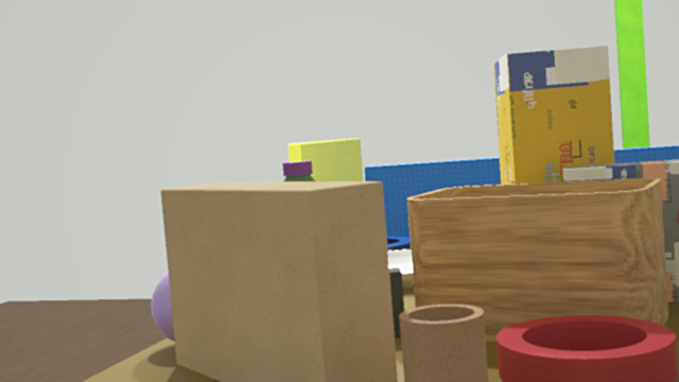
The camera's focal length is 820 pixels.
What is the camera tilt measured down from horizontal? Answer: 4 deg.
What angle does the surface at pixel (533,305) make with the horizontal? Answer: 90 deg.
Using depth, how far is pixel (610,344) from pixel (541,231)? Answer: 9 centimetres.
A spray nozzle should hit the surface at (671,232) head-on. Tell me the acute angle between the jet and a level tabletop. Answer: 0 deg.
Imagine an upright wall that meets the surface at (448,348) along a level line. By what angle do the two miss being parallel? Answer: 0 deg.
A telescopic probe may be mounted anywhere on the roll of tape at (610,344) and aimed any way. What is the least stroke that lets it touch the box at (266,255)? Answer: 7 centimetres.
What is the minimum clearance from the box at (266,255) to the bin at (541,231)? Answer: 11 centimetres.
